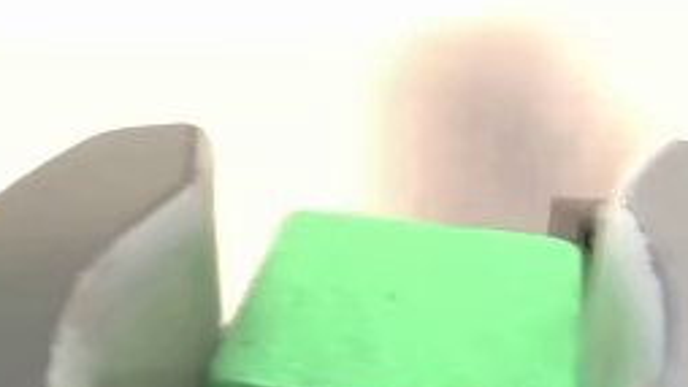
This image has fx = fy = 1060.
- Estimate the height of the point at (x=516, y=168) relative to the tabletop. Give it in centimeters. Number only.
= 0.0
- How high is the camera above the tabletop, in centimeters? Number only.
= 24.7
